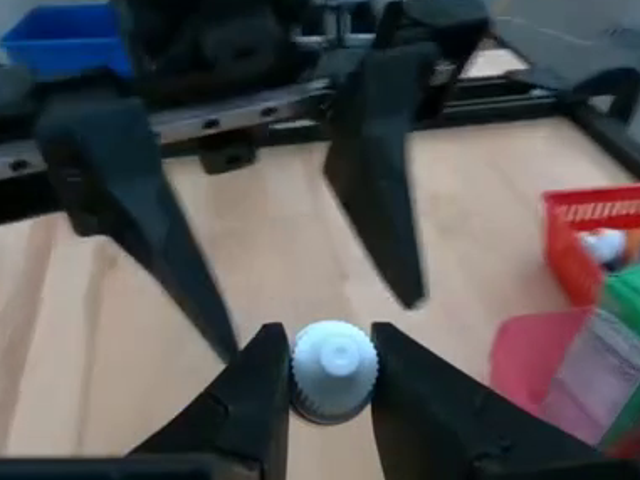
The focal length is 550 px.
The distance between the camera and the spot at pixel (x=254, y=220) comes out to 482mm.
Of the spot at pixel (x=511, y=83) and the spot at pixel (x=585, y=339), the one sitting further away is the spot at pixel (x=511, y=83).
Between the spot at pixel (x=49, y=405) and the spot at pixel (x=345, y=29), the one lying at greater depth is the spot at pixel (x=345, y=29).
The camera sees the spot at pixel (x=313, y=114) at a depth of 195mm.
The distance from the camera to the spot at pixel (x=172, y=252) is 144mm.
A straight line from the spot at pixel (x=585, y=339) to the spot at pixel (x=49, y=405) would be 316mm long.
